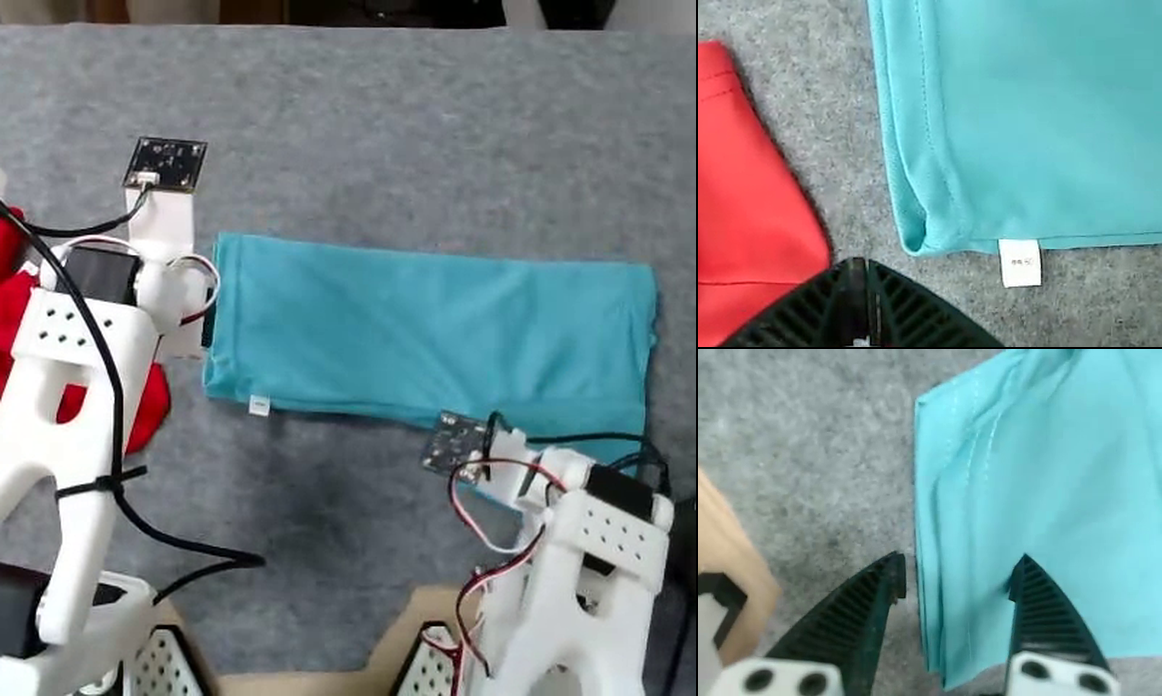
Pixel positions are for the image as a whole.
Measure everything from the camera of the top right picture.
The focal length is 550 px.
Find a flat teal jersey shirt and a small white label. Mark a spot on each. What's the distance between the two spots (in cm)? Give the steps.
Flat teal jersey shirt: at (1095, 69), depth ≈ 20.0 cm
Small white label: at (1018, 264), depth ≈ 21.1 cm
Difference in the image plane ≈ 7.7 cm
Depth difference = 21.1 - 20.0 = 1.1 cm
Total distance = √(difference in the image plane² + depth difference²) = √(7.7² + 1.1²) = 7.8 cm
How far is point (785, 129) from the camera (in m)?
0.205
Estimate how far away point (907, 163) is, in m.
0.200
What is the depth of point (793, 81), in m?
0.202
